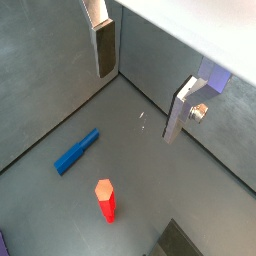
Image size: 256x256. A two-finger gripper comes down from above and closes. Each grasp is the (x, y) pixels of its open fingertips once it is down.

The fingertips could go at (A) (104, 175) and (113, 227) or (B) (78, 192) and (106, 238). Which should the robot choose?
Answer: A

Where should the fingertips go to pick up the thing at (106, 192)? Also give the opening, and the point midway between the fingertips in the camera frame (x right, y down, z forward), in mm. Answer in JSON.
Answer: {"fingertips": [[90, 208], [120, 193]], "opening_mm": 43, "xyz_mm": [-26, 74, 215]}

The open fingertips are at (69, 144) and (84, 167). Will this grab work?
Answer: Yes

